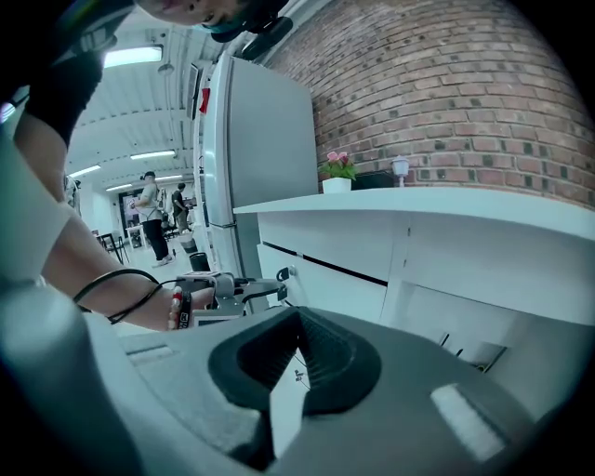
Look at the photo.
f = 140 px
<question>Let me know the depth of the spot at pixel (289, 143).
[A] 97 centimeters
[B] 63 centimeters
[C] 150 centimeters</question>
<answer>B</answer>
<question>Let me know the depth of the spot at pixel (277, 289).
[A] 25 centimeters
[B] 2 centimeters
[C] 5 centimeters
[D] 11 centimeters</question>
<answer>A</answer>
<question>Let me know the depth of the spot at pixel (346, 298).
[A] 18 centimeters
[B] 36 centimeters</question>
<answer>A</answer>
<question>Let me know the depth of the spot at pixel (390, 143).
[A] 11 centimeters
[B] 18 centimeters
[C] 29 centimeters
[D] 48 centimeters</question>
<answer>D</answer>
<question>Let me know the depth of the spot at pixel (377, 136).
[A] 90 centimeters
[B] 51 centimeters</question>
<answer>B</answer>
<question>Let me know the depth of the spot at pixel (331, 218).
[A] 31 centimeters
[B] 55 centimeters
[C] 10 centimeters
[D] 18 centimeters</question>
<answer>D</answer>
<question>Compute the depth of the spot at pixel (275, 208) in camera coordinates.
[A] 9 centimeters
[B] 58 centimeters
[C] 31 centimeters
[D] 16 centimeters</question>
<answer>D</answer>
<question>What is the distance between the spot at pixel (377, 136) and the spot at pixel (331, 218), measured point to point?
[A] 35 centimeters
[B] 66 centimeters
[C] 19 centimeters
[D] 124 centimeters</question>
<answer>B</answer>
